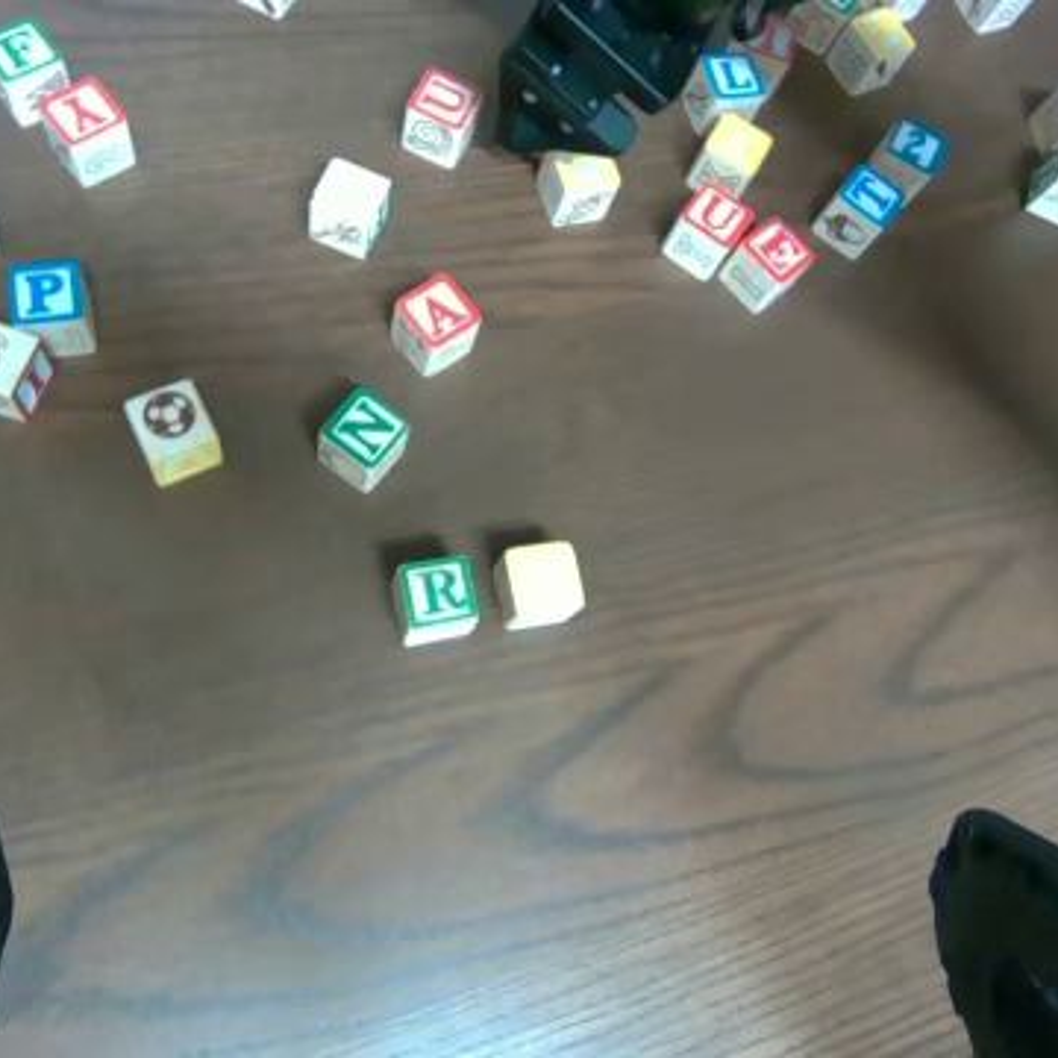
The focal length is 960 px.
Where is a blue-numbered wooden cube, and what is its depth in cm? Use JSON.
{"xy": [48, 289], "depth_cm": 40.8}
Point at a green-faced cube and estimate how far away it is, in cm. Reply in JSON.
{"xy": [368, 430], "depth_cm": 41.4}
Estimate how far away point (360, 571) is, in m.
0.424
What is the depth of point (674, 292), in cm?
49.6
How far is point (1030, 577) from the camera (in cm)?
47.9
